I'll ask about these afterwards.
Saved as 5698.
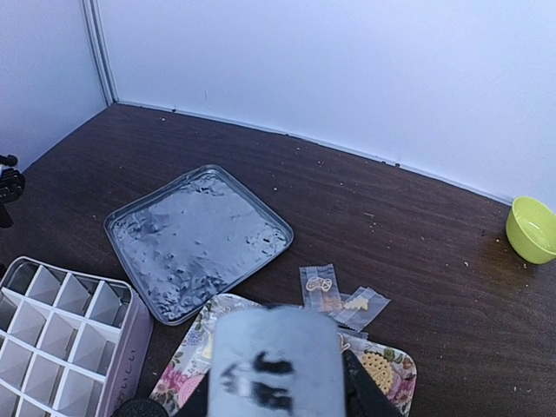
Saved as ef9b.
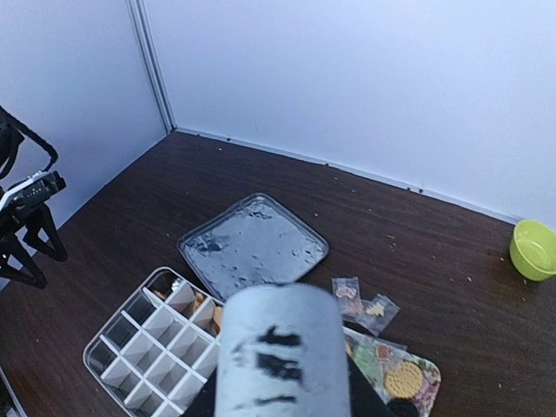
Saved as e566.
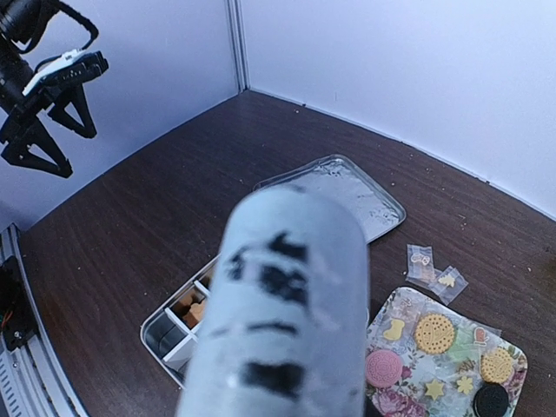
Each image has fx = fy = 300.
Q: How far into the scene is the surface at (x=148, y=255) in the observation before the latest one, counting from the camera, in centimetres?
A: Approximately 47.0 cm.
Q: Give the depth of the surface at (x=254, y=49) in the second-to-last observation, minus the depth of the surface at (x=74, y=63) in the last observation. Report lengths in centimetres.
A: 31.3 cm.
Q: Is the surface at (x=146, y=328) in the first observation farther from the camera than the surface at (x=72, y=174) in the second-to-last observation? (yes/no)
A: No.
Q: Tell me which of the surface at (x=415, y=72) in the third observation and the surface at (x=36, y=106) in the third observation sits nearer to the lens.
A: The surface at (x=36, y=106) in the third observation.
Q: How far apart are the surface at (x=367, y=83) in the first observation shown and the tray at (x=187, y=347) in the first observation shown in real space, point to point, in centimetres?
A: Approximately 43.0 cm.
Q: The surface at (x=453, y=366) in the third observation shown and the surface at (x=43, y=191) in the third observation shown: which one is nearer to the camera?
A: The surface at (x=453, y=366) in the third observation shown.
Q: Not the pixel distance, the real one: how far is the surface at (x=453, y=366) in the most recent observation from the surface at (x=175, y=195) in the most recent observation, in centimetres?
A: Approximately 49.0 cm.
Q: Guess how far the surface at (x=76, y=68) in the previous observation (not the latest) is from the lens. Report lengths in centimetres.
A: Approximately 51.0 cm.
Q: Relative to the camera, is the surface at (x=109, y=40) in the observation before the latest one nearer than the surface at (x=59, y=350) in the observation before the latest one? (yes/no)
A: No.
